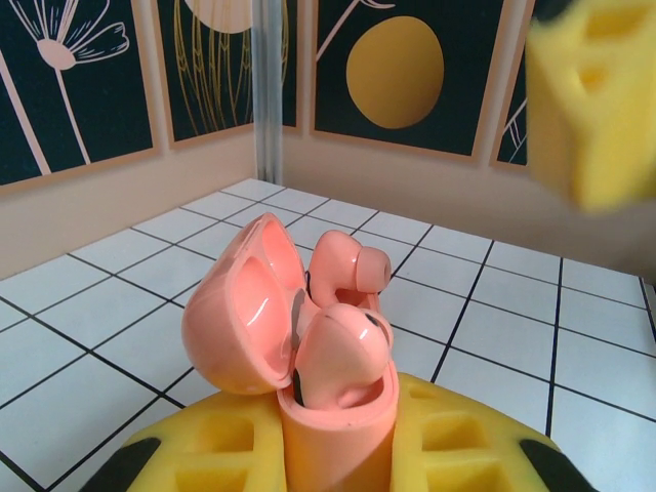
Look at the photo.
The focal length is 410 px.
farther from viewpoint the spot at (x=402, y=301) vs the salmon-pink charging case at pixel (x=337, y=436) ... the spot at (x=402, y=301)
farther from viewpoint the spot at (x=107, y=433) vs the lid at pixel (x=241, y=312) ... the spot at (x=107, y=433)
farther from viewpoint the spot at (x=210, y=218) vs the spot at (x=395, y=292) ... the spot at (x=210, y=218)
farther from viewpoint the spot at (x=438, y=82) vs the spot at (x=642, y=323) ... the spot at (x=438, y=82)
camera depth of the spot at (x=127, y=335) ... 41.6 cm
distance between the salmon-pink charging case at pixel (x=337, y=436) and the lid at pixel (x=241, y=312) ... 2.6 cm
